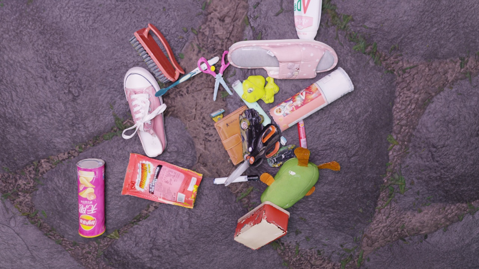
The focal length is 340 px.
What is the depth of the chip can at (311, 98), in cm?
89.7
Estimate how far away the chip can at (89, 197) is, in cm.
94.4
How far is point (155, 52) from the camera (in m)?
0.808
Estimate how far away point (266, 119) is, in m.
0.910
